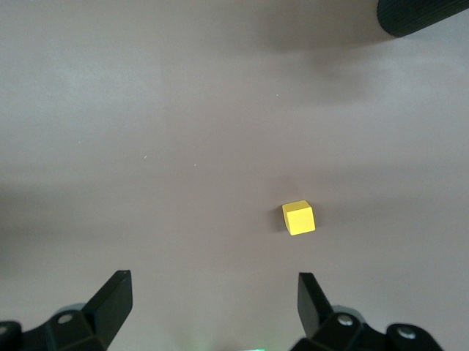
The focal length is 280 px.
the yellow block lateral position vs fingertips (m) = right by 0.134
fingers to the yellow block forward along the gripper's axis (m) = 0.376
